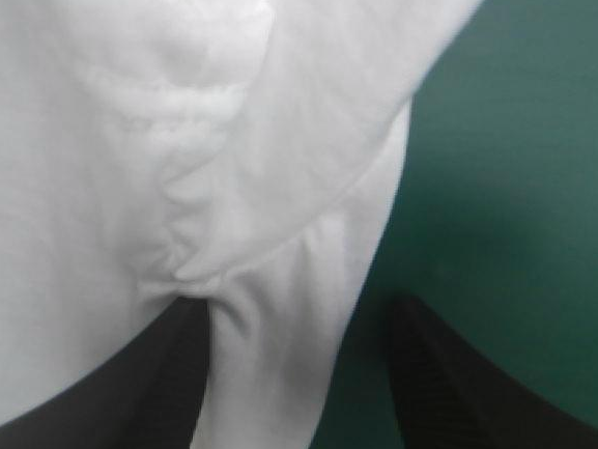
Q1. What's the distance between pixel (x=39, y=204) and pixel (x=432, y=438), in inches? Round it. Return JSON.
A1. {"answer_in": 4}

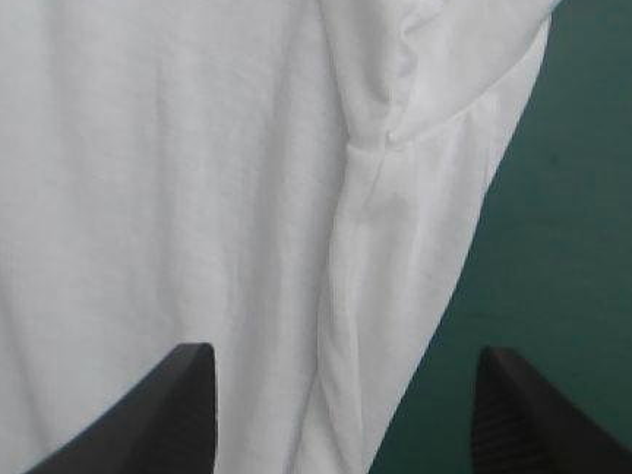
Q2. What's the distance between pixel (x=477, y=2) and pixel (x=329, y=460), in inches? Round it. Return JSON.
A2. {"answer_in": 6}

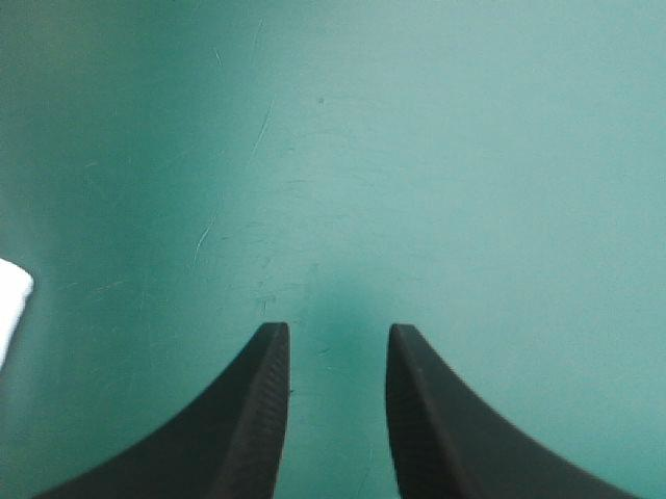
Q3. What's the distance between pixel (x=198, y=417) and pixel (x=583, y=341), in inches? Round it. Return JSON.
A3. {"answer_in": 11}

